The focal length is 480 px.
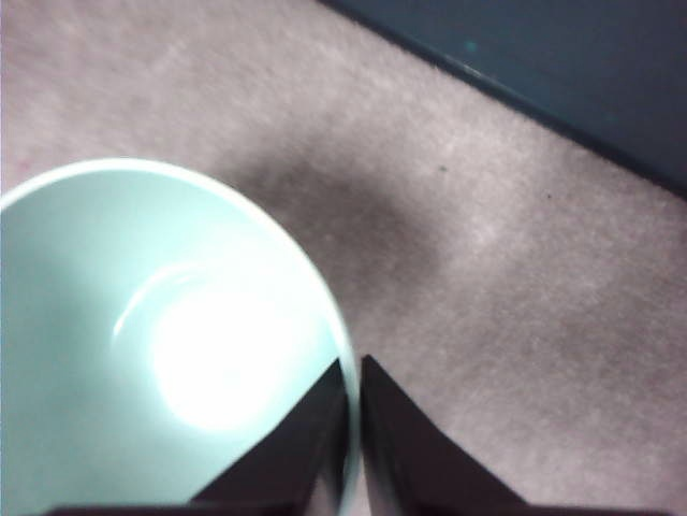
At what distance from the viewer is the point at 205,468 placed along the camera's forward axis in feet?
0.506

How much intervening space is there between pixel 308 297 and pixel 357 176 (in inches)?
1.92

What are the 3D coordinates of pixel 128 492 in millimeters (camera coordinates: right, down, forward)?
(-67, 71, 146)

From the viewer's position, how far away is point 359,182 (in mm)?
166

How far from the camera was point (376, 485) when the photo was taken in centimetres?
9.7

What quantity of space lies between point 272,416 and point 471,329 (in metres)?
0.070

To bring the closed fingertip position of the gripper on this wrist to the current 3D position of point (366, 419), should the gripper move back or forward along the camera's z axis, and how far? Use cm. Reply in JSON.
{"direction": "back", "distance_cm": 2.1}

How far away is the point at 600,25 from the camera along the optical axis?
15.1 centimetres

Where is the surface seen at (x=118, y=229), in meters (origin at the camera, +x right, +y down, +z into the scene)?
(-0.067, -0.008, 0.140)

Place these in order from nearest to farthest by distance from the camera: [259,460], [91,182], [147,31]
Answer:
[259,460], [91,182], [147,31]

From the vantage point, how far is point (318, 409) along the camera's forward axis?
94 millimetres

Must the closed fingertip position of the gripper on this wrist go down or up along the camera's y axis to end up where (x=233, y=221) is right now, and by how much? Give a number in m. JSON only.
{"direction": "up", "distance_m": 0.039}

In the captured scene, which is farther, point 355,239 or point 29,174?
point 29,174

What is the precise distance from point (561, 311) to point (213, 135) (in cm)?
13.3

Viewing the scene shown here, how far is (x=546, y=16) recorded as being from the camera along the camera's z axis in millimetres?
155

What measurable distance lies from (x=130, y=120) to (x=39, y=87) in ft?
0.146

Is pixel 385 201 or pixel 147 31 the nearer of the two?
pixel 385 201

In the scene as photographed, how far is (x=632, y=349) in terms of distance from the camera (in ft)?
0.480

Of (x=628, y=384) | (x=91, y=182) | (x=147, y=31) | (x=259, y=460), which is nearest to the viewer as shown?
(x=259, y=460)

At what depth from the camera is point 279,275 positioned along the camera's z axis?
0.146 m

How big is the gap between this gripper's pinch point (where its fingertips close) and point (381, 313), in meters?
0.040

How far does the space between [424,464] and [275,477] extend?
2.3 cm

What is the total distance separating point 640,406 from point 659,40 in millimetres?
111

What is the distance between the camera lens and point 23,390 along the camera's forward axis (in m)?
0.140

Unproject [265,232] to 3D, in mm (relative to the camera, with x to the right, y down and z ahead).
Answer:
(-24, -7, 132)

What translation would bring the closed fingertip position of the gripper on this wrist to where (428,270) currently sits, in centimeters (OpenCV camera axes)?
(2.4, -2.5, 3.6)

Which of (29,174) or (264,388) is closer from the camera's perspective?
(264,388)
